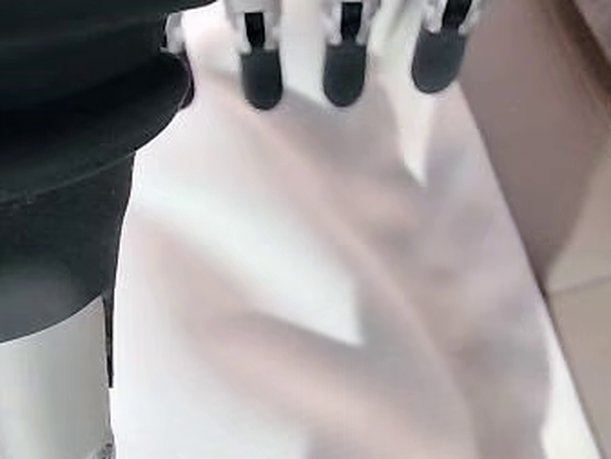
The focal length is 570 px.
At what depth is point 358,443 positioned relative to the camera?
9.48 inches

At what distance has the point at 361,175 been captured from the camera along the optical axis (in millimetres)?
320

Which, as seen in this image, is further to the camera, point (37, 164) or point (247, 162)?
point (247, 162)

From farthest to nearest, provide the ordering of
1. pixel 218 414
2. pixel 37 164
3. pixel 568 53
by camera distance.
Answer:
1. pixel 568 53
2. pixel 218 414
3. pixel 37 164

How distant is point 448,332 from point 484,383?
2.9cm

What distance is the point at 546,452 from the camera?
0.881ft

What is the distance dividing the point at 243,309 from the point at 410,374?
3.37 inches

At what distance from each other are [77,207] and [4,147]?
0.012 meters

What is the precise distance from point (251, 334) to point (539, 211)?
0.534 feet

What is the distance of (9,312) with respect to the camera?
0.062 meters

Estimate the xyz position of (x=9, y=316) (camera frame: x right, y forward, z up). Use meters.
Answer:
(-0.034, 0.062, -0.010)

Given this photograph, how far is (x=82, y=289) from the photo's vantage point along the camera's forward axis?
0.222 ft

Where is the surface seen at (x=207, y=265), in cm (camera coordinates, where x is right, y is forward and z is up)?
(-4.6, 26.5, -1.7)

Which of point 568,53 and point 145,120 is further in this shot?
point 568,53

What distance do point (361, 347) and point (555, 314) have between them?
0.097 meters

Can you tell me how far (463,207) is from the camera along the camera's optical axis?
0.315 metres

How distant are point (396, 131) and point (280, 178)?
8.2cm

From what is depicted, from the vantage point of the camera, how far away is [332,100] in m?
0.185

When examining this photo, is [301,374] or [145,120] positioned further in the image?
[301,374]

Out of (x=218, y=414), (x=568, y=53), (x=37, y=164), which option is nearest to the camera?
(x=37, y=164)

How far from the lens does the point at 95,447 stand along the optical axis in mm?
80

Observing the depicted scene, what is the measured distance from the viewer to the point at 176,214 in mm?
274

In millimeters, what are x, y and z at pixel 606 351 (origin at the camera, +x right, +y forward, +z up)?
(138, 274, -56)
